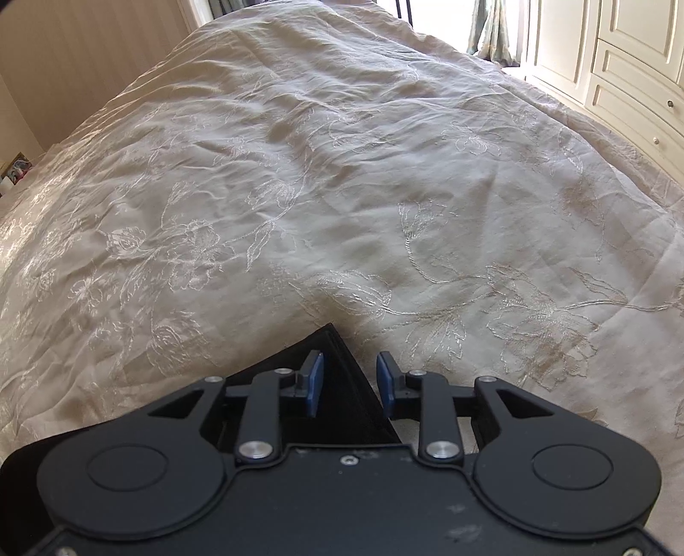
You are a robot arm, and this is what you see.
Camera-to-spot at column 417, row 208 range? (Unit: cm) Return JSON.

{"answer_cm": 24.3}

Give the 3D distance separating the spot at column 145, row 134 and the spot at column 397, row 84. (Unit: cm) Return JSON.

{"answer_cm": 48.0}

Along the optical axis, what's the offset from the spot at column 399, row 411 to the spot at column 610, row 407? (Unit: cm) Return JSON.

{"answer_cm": 3.5}

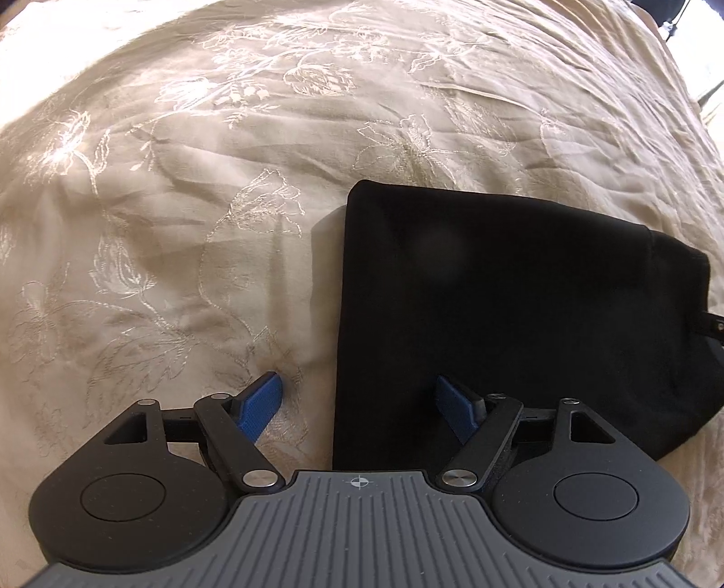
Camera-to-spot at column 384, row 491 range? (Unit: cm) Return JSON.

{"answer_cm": 5.8}

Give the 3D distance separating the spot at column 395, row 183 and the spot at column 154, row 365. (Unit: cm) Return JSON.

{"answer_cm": 16.3}

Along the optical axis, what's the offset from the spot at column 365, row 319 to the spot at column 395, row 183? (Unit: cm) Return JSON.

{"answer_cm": 3.9}

